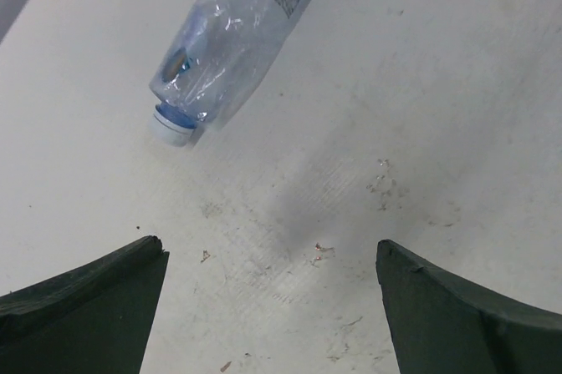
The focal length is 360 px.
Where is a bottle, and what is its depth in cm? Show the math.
Location: (234, 31)
Edge pixels: (177, 34), (259, 83)
Size in the image = sqrt((259 - 177)^2 + (83 - 34)^2) = 96 px
Physical size ≈ 6.9 cm
Distance = focal length * physical size / size in the image = 360 * 6.9 / 96 = 25.9 cm
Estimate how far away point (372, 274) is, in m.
0.270
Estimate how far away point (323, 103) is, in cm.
27.5
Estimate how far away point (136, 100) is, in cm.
30.7
